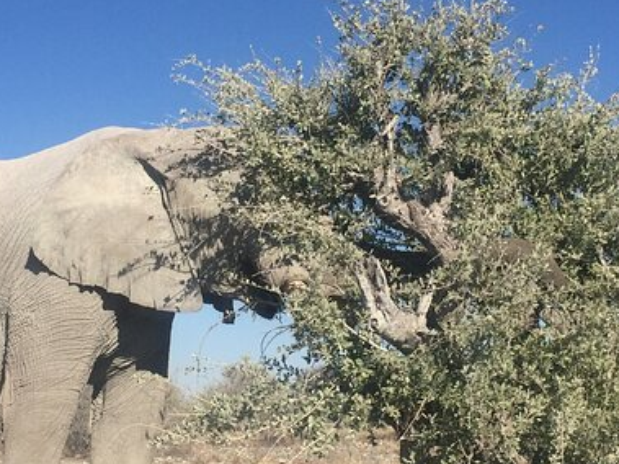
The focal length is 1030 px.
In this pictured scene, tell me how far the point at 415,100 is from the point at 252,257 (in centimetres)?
159

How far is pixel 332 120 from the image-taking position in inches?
277

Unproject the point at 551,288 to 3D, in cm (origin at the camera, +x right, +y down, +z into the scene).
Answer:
(147, 34, 633)

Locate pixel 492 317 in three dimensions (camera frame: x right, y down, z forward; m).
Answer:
(1.02, 0.48, 5.79)

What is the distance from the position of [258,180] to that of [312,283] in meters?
0.92

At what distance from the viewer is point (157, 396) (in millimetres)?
8412

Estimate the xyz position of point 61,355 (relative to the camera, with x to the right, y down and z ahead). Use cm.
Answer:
(-181, 90, 740)

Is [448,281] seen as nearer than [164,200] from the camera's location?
Yes

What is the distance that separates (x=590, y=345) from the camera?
5780mm

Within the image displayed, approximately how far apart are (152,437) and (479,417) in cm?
340

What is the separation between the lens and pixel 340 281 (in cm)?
639

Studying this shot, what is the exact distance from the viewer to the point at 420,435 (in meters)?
6.19

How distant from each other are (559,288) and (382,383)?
127 cm

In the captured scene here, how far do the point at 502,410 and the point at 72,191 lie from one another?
372cm

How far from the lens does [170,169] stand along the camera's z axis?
7569mm

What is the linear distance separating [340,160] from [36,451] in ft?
10.3

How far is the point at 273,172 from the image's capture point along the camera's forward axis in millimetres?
6760

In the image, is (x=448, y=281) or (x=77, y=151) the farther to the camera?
(x=77, y=151)

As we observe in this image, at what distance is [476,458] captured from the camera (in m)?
6.33

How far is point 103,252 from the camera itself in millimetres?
7426

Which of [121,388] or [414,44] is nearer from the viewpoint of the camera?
[414,44]
